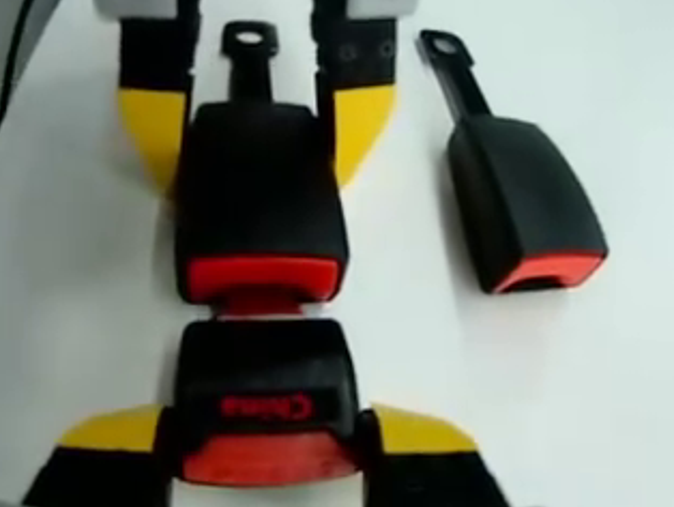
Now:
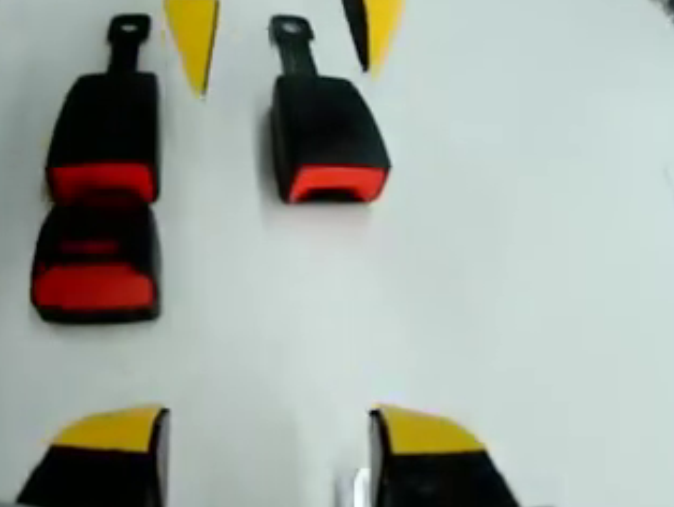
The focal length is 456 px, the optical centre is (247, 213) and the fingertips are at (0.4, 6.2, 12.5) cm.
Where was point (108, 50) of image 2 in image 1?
[226, 68]
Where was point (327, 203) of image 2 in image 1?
[529, 292]
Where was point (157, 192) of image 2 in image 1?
[334, 288]
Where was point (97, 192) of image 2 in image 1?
[252, 291]
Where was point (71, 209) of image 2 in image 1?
[222, 324]
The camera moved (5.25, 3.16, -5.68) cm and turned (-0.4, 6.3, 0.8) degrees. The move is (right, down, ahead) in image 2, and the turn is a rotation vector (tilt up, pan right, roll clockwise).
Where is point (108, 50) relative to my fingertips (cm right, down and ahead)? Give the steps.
In image 1: (226, 68)
Lens distortion: too large to triangulate
Estimated depth ≈ 26.5 cm
Right of the camera ≈ -8.8 cm
Down from the camera ≈ -10.3 cm
From the fingertips = (right, down, depth) − fingertips = (-8.8, -10.3, 26.5) − (0.4, 6.2, 12.5) = (-9.2, -16.5, 14.0) cm
Between the fingers? no
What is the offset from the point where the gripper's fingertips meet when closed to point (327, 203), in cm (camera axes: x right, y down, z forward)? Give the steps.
In image 1: (529, 292)
Lens distortion: too large to triangulate
Estimated depth ≈ 22.1 cm
Right of the camera = (x − centre x) × depth ÷ focal length = (327 − 247) × 22.1 ÷ 456 = 3.9 cm
Down from the camera = (y − centre y) × depth ÷ focal length = (203 − 213) × 22.1 ÷ 456 = -0.5 cm
From the fingertips = (right, down, depth) − fingertips = (3.9, -0.5, 22.1) − (0.4, 6.2, 12.5) = (3.5, -6.7, 9.6) cm
Between the fingers? no
